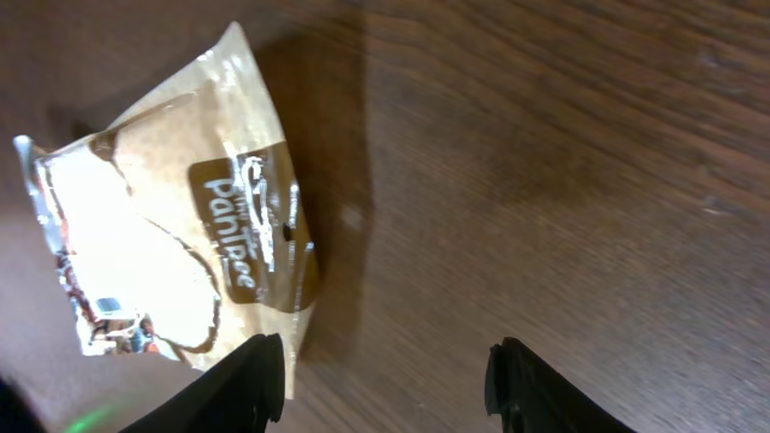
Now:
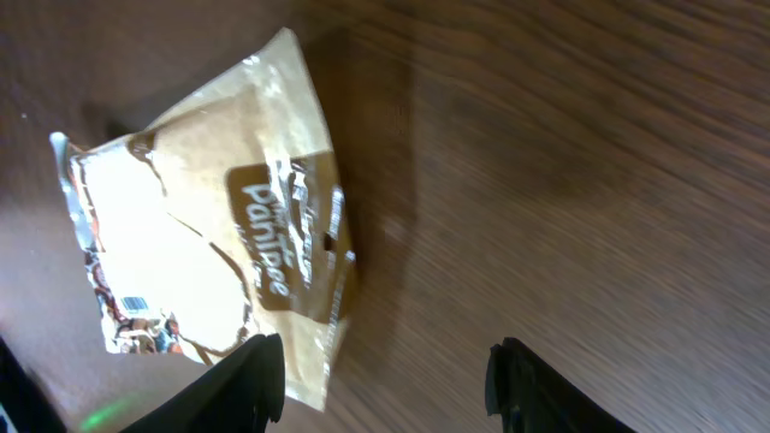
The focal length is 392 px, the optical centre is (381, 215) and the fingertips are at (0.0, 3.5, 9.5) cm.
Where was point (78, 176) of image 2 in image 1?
[44, 178]
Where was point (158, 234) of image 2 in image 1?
[126, 233]
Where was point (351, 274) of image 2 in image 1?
[312, 264]
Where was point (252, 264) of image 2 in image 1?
[218, 258]
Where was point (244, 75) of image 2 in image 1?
[201, 71]
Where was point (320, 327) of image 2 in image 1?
[286, 317]
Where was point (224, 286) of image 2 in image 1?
[193, 282]
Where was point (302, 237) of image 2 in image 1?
[265, 229]
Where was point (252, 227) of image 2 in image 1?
[215, 222]
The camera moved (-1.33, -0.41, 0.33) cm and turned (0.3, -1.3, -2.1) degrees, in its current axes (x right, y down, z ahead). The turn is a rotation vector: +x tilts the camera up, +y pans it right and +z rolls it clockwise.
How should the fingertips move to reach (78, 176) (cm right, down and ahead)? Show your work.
Same point in image 1: (44, 178)
Lens distortion: small
With the camera's turn undone = (44, 178) rotated by (-0.3, 1.3, 2.1) degrees = (61, 169)
Disparity in x = 61 − 78 = -17 px
Pixels from centre = 61 − 381 = -320 px
Depth = (focal length × move right − pixels from centre × move ahead) / disparity = (392 × (-1.33) − (-320) × 0.33) / (-17) = (-521.36 − (-105.6)) / (-17) = -415.76 / (-17) = 24.5 cm
Right of the camera ≈ -19.2 cm
Down from the camera ≈ -2.5 cm
From the fingertips = (right, down, depth) − fingertips = (-19.2, -2.5, 24.5) − (0.0, 3.5, 9.5) = (-19.2, -6.0, 15.0) cm
Between the fingers? no
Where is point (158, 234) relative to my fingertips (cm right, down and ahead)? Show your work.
Same point in image 1: (126, 233)
Lens distortion: small
With the camera's turn undone = (126, 233) rotated by (-0.3, 1.3, 2.1) degrees = (138, 226)
Disparity in x = 138 − 158 = -20 px
Pixels from centre = 138 − 381 = -243 px
Depth = (focal length × move right − pixels from centre × move ahead) / disparity = (392 × (-1.33) − (-243) × 0.33) / (-20) = (-521.36 − (-80.19)) / (-20) = -441.17 / (-20) = 22.1 cm
Right of the camera = (x − centre x) × depth / focal length = (158 − 381) × 22.1 / 392 = -12.6 cm
Down from the camera = (y − centre y) × depth / focal length = (234 − 215) × 22.1 / 392 = 1.1 cm
From the fingertips = (right, down, depth) − fingertips = (-12.6, 1.1, 22.1) − (0.0, 3.5, 9.5) = (-12.6, -2.4, 12.6) cm
Between the fingers? no
